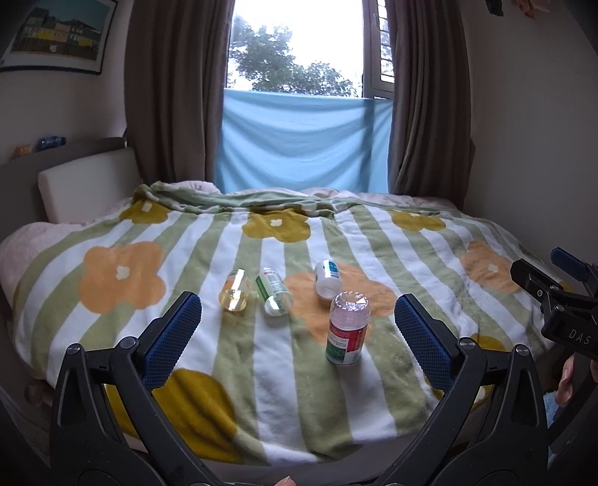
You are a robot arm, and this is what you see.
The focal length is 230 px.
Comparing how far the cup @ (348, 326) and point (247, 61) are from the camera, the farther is point (247, 61).
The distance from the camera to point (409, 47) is 93.7 cm.
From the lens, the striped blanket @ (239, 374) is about 31.6 cm away.
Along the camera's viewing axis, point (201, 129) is 104.4 cm out.
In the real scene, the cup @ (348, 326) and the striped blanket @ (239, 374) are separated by 19.6 cm, point to point.
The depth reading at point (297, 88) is 122.6 cm.
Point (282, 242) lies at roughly 74.3 cm from the camera.
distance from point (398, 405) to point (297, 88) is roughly 150.7 cm
